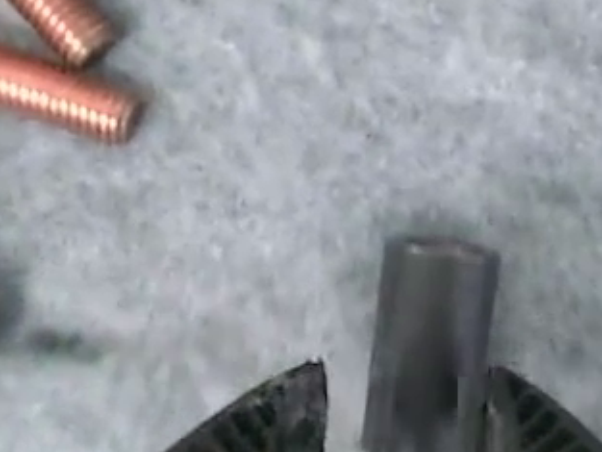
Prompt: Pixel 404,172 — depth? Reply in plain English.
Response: From the viewpoint of this photo, pixel 404,172 is 143 mm away.

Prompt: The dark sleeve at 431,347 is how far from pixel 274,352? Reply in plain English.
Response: The segment joining pixel 274,352 and the dark sleeve at 431,347 has a length of 31 mm.

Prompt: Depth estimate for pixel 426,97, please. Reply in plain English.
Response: The camera is separated from pixel 426,97 by 141 mm.

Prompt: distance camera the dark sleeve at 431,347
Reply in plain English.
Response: From the viewpoint of this photo, the dark sleeve at 431,347 is 129 mm away.

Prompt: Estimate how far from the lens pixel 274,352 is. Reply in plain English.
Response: In camera coordinates, pixel 274,352 has a depth of 148 mm.

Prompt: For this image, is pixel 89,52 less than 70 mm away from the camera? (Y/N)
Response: N

